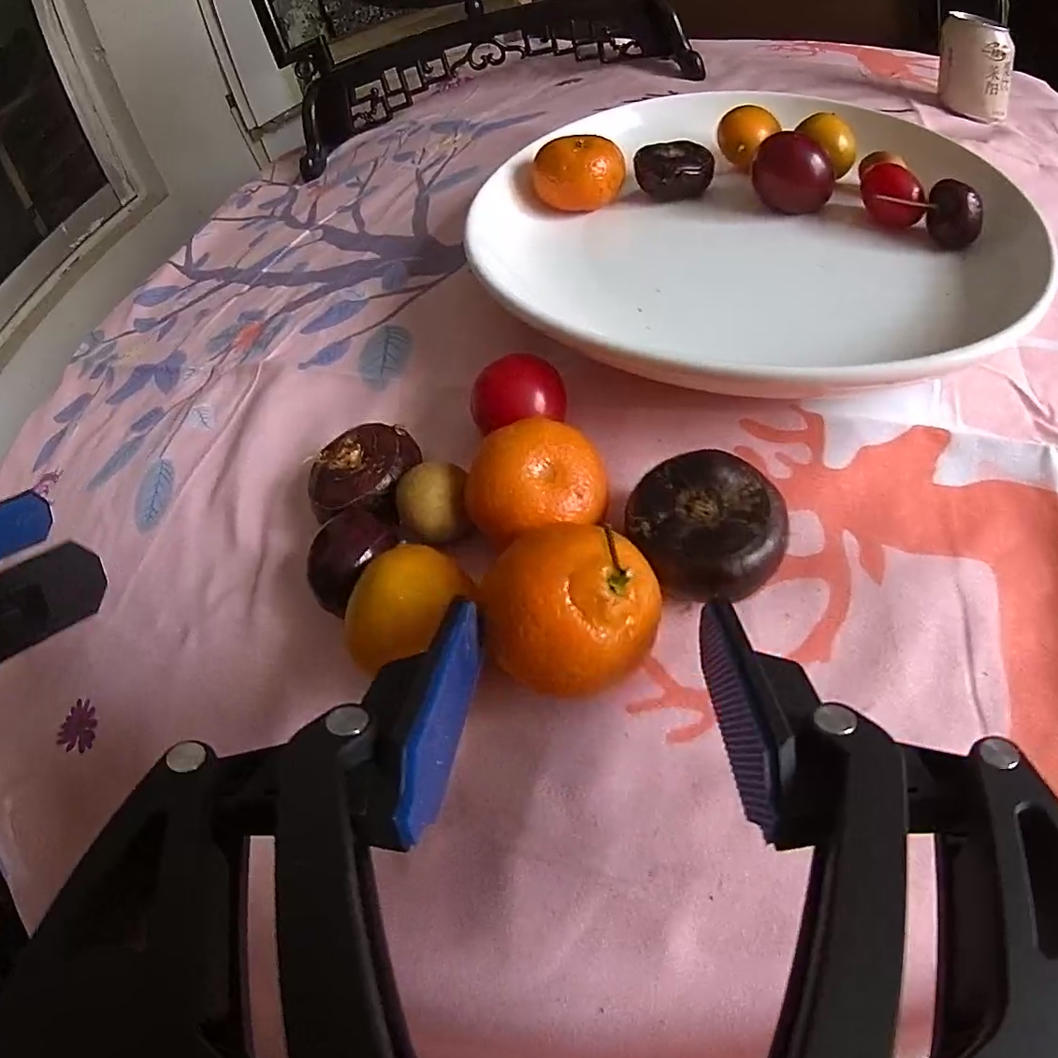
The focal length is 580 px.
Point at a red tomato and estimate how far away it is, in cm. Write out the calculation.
Pixel: (519, 390)
Opposite edges: (470, 400), (563, 381)
Apparent size = √((563 − 470)² + (400 − 381)²) = 95 px
True size ≈ 2.9 cm
Depth = focal length × true size / apparent size = 580 × 2.9 / 95 = 17.7 cm
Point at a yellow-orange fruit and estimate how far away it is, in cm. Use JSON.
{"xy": [399, 604], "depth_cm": 12.3}
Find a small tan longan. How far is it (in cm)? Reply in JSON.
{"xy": [434, 500], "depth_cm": 15.3}
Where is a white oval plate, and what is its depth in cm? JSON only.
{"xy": [750, 305], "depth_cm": 20.3}
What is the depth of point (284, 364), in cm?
24.3
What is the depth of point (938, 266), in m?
0.203
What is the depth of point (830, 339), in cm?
18.6
